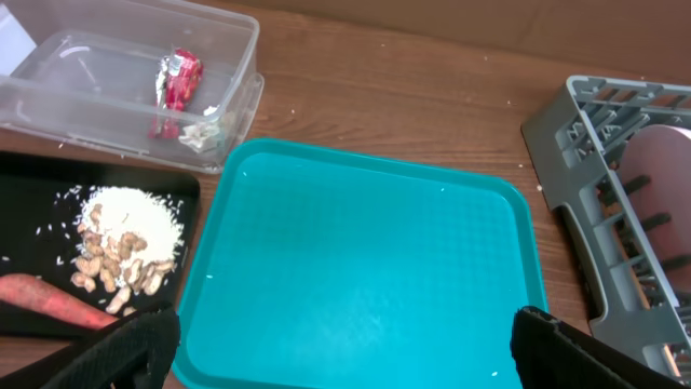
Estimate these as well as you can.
Relative to the jaws, the side-to-side position of the orange carrot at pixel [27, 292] is 294 mm to the left.
Along the gripper's pointing direction, the orange carrot lies ahead of the fingertips by 177 mm.
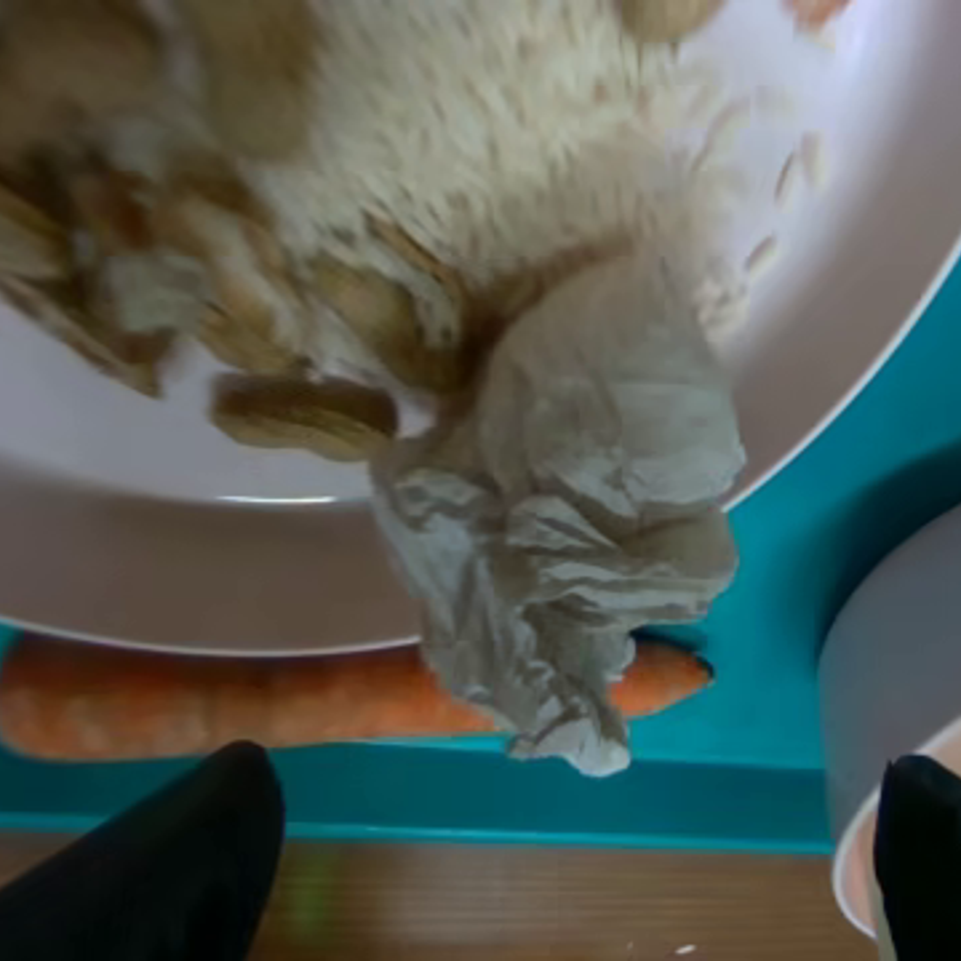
Relative to the jaws, the side-to-side position of the white bowl at pixel [25, 495] is 85 mm to the left.
Along the gripper's pointing direction, the white bowl at pixel [25, 495] lies ahead of the fingertips by 47 mm.
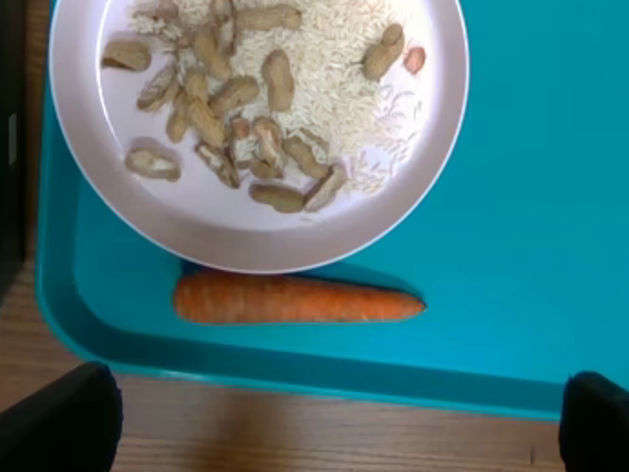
Relative to the jaws, the side-to-side position of the orange carrot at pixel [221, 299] is 58 mm to the left.
Along the gripper's pointing direction, the orange carrot lies ahead of the fingertips by 162 mm.
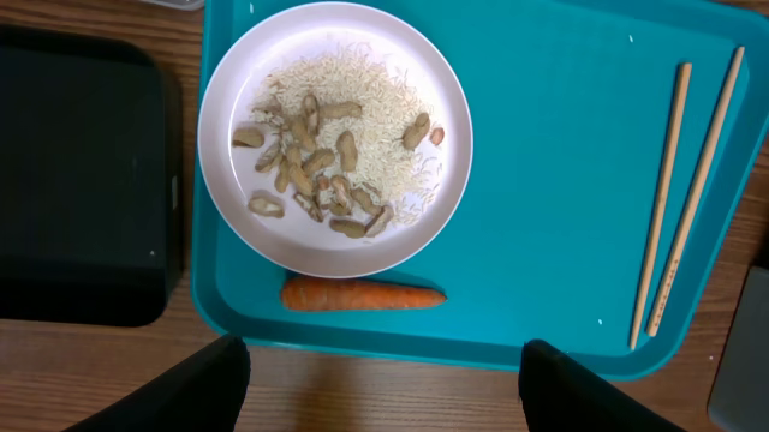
Relative to the jaws, the side-to-side position of the orange carrot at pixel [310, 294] is 55 mm to the left.
Along the gripper's pointing direction, the orange carrot lies ahead of the fingertips by 162 mm.
